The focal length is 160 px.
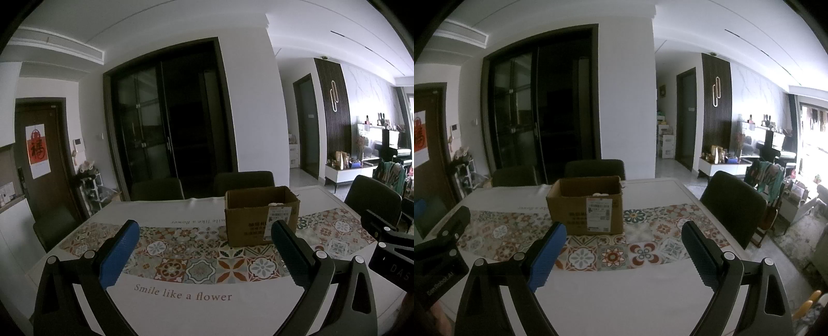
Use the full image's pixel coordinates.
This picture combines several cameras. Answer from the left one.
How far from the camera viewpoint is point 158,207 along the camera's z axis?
87.5cm

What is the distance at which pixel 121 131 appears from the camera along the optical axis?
184.5 centimetres

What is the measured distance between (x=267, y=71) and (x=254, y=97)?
358 mm

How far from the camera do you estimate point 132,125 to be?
1824 millimetres

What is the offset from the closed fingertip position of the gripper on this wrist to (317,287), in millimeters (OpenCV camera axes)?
(49, 14, -88)

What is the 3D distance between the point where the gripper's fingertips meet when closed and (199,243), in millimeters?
464

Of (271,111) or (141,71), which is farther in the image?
(141,71)

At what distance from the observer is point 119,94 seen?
170.3 cm

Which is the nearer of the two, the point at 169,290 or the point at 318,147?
the point at 169,290

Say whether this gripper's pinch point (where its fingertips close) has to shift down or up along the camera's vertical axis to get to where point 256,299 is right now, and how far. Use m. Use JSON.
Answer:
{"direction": "down", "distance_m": 0.265}

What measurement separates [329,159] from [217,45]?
2482 millimetres

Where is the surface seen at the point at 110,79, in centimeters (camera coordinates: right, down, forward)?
(-130.7, -132.3, 161.2)

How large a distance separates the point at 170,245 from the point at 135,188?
2.033 ft

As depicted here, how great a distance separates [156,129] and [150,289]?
175.8 cm

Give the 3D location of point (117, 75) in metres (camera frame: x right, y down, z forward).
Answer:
(-1.190, -1.368, 1.604)

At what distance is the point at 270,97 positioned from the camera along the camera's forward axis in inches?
56.18

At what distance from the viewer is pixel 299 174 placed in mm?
3130

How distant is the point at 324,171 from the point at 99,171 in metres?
3.76

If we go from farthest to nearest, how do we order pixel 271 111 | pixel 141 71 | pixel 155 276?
pixel 141 71 → pixel 271 111 → pixel 155 276

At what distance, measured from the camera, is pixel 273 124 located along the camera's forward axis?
4.944 ft

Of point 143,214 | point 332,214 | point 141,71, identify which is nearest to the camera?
point 332,214

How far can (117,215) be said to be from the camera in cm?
82.2

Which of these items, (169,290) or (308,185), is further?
(308,185)

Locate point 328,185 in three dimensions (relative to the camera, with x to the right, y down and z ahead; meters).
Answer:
(2.212, 0.168, 2.210)

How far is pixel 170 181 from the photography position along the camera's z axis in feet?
3.30

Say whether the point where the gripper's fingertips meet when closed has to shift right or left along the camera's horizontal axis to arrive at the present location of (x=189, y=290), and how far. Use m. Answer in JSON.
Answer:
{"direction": "left", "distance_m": 0.042}

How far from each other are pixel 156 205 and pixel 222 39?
1783 mm
